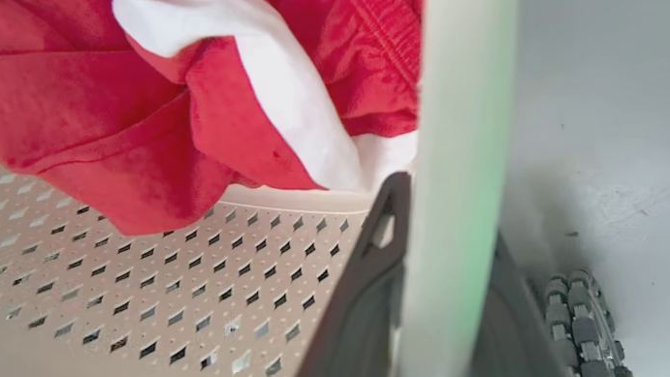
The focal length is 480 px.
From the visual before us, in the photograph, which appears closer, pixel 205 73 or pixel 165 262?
pixel 205 73

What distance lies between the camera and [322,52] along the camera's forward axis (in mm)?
185

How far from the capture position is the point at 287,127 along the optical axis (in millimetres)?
182

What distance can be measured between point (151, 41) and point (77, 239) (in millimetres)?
106

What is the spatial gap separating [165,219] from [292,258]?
2.10 inches

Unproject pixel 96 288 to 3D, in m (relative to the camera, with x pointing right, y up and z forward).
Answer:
(-0.094, -0.039, 0.212)

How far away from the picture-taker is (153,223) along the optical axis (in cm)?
21.2

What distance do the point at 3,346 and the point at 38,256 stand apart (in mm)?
48

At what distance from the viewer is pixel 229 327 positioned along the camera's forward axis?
19.1 cm

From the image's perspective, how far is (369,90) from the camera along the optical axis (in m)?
0.188

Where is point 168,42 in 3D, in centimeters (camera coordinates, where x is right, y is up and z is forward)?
(-5.7, 5.1, 17.5)

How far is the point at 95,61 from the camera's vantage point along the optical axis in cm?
19.3

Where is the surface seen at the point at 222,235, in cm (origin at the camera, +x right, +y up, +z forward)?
(-4.9, -2.0, 22.8)

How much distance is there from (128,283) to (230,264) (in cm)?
4.0

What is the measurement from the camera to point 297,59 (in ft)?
0.558

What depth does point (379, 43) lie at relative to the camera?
0.587 ft

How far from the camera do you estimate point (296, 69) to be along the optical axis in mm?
171

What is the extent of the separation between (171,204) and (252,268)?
0.042 metres

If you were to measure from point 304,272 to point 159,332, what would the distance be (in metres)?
0.056
